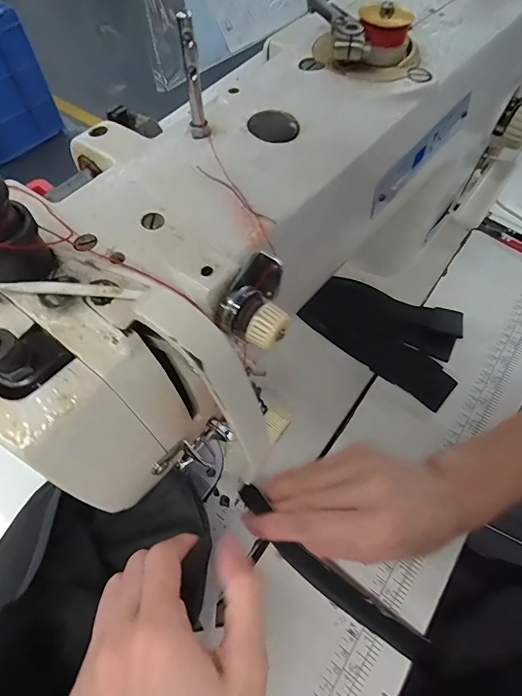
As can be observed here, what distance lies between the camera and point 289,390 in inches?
13.33

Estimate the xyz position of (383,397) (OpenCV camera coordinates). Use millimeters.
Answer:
(105, 42, 338)

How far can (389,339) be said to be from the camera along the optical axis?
363 millimetres

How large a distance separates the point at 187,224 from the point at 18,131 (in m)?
2.084

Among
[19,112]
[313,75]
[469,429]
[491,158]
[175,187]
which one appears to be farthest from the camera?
[19,112]

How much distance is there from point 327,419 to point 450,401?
0.107m

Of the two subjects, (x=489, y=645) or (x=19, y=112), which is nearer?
(x=489, y=645)

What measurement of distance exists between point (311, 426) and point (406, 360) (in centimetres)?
10.5

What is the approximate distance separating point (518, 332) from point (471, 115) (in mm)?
198

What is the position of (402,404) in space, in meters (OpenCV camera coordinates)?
(0.120, 0.048, 0.335)

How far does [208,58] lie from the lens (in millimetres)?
501

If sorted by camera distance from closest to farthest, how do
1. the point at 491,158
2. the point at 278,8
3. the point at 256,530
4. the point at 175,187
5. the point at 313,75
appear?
1. the point at 175,187
2. the point at 313,75
3. the point at 256,530
4. the point at 491,158
5. the point at 278,8

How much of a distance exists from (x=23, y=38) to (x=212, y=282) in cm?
213.7

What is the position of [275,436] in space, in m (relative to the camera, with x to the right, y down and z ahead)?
(0.007, 0.043, 0.190)

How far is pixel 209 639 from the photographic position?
17.6 cm

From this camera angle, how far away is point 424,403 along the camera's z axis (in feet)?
1.085

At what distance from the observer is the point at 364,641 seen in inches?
10.00

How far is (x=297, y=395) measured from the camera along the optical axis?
13.24 inches

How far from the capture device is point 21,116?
169.4 centimetres

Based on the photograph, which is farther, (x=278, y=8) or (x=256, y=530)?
(x=278, y=8)

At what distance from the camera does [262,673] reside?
0.166 metres

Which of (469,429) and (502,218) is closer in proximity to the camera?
(469,429)

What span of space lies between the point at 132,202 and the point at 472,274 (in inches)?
14.75
